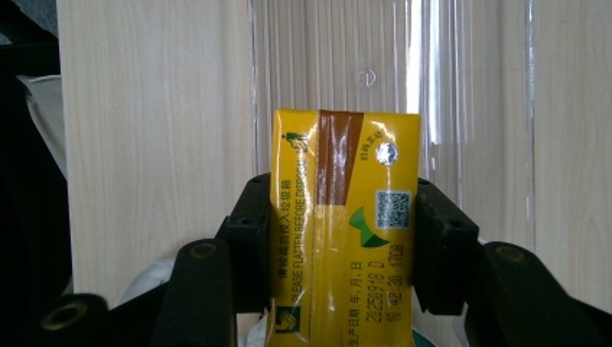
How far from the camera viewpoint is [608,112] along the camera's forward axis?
0.831 ft

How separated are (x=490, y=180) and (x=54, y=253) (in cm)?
41.5

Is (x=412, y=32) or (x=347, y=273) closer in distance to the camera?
(x=347, y=273)

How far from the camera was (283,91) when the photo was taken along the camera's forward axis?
0.245 metres

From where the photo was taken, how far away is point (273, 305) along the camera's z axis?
0.072 m

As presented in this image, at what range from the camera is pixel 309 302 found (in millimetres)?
70

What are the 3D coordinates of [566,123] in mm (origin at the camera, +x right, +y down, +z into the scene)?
(211, -40, 252)

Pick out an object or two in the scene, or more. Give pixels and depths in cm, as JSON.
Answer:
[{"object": "yellow drink carton", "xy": [344, 232], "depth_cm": 7.0}]

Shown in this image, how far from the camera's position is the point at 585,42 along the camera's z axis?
0.250 metres

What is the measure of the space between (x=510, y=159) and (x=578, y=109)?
70mm

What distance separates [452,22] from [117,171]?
288 mm

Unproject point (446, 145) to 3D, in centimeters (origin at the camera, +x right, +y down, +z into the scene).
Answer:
(11.2, -2.2, 24.9)

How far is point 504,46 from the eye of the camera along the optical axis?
0.248 m

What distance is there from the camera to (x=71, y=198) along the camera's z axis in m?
0.243

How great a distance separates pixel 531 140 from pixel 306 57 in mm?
193

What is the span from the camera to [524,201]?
25.2 cm

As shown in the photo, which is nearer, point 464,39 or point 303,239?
point 303,239

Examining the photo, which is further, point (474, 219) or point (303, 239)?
point (474, 219)
